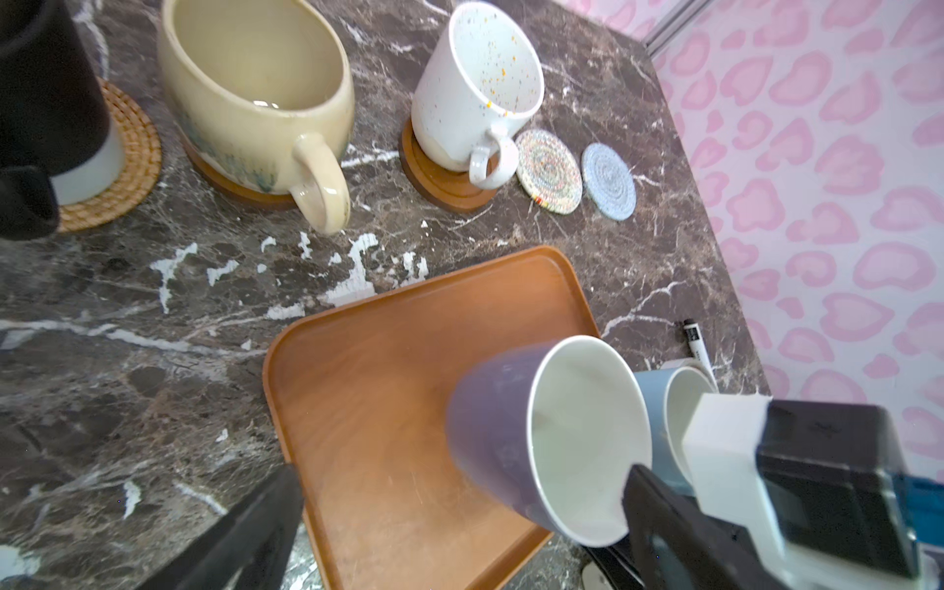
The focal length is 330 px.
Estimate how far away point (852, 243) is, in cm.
50.3
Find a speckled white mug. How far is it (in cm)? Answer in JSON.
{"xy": [489, 115], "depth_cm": 24.7}
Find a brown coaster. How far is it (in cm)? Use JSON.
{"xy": [444, 187], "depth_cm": 31.8}
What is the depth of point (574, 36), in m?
0.53
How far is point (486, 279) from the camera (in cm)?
32.0
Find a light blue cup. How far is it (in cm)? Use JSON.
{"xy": [686, 386], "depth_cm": 27.4}
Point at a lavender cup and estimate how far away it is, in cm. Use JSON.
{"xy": [548, 437], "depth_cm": 22.7}
